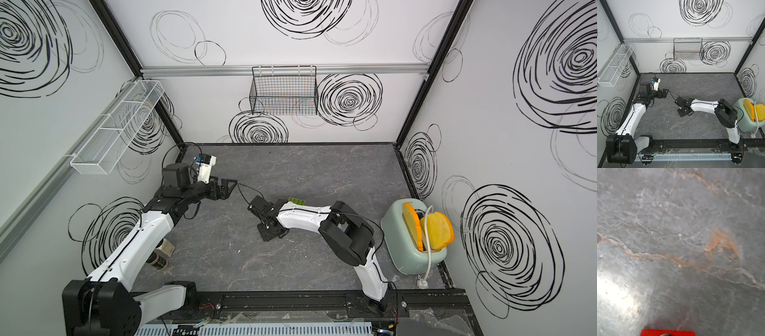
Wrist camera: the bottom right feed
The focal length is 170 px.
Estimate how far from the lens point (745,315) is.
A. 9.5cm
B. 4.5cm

A

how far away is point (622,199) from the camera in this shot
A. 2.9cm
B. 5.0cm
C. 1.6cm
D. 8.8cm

D

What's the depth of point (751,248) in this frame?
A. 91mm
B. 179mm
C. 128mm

A

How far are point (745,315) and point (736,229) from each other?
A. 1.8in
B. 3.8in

A

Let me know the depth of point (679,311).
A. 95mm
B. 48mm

A

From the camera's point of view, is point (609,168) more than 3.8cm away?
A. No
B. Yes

B

